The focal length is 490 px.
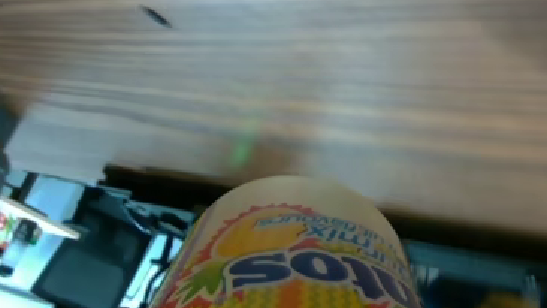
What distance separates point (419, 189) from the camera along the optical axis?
0.920 ft

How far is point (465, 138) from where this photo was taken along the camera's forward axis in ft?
0.706

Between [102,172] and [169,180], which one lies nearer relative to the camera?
[169,180]

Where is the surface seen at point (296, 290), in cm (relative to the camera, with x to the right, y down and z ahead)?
(0.4, 2.0, 7.1)

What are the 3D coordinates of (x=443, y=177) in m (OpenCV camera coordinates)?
(0.091, 0.012, 0.258)

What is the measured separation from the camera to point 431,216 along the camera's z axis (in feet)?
1.029

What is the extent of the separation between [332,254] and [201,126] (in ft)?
0.756

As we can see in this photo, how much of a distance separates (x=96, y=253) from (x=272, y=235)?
7.197 feet

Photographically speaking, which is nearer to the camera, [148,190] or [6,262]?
[148,190]

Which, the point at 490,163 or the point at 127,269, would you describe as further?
the point at 127,269

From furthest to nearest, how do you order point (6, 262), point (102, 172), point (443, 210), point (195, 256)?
point (6, 262)
point (102, 172)
point (443, 210)
point (195, 256)

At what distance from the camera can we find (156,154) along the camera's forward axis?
0.389 m

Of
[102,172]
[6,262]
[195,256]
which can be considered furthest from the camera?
[6,262]

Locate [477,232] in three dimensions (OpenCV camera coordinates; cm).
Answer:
(13.4, 5.1, 31.4)

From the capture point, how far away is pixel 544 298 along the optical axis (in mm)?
299

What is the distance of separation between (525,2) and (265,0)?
8.6 centimetres

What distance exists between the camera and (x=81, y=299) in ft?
6.699

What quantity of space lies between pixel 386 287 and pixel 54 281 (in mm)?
2170

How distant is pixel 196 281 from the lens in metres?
0.079

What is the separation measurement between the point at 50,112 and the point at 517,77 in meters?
0.330

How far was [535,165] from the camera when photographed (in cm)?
21.6

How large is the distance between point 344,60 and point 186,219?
0.271 metres

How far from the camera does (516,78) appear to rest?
16.9 centimetres
